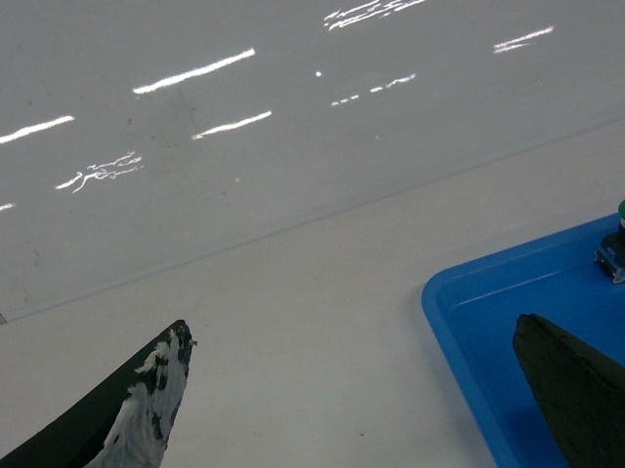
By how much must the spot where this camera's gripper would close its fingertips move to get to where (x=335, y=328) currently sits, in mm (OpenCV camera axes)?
(4, 62, 295)

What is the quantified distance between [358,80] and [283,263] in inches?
9.41

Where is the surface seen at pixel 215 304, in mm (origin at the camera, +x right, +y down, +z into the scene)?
(-125, 71, 462)

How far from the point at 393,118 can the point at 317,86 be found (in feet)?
0.333

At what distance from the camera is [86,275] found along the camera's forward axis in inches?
20.97

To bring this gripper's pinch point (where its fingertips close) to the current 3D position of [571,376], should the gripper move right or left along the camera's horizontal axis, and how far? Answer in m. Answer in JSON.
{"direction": "right", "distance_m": 0.043}

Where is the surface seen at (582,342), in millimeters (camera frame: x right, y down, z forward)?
(57, 22, 86)

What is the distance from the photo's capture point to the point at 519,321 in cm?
10.1

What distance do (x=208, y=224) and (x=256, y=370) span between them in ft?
0.731

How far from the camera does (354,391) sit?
13.61 inches

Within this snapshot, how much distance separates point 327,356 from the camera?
0.376 metres

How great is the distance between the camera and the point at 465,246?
424 millimetres

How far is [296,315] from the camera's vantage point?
0.419 m

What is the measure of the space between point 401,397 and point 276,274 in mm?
205

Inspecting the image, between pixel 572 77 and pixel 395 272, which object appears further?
pixel 572 77

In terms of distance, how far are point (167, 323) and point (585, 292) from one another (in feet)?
1.414

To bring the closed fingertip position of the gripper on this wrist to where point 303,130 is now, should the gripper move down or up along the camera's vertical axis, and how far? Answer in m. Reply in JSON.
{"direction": "up", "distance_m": 0.164}

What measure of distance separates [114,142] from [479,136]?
45.9 centimetres

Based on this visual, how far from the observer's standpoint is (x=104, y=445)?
0.065 metres

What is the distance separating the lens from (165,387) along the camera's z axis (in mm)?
84

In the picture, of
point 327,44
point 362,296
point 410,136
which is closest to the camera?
point 362,296

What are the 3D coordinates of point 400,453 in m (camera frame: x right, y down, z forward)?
(0.060, 0.162, 0.303)

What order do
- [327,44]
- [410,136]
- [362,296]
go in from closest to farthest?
1. [362,296]
2. [327,44]
3. [410,136]

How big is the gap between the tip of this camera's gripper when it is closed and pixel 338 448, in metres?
0.260

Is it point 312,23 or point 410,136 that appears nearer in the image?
point 312,23

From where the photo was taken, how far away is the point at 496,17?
462 millimetres
